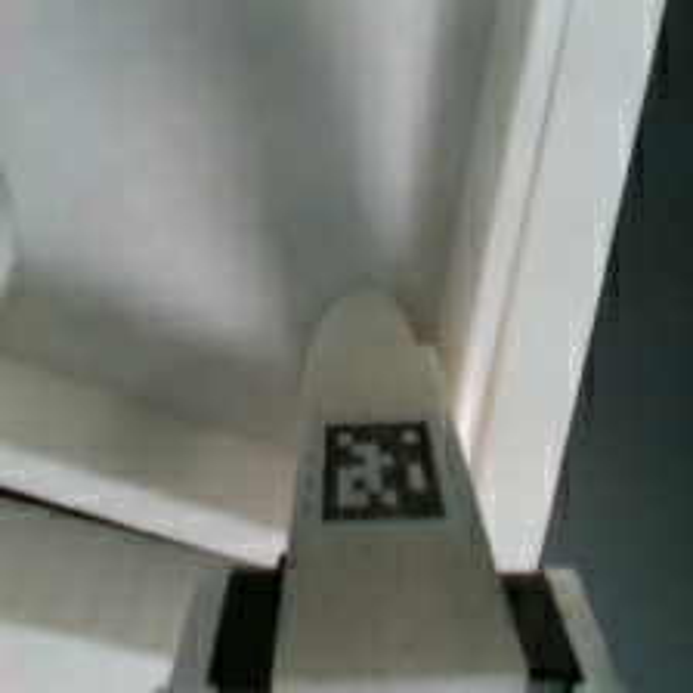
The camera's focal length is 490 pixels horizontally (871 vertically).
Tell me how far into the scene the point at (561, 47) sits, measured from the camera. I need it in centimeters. Approximately 10.7 cm.
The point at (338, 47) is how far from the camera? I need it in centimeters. About 12.7 cm.
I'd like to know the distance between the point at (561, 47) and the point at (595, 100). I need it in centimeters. roughly 1.1 cm
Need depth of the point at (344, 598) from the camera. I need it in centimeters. The camera is 6.7 cm from the point at (344, 598).
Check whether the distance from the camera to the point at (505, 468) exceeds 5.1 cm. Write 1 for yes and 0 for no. 1
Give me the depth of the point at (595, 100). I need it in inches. Looks like 4.3 in.
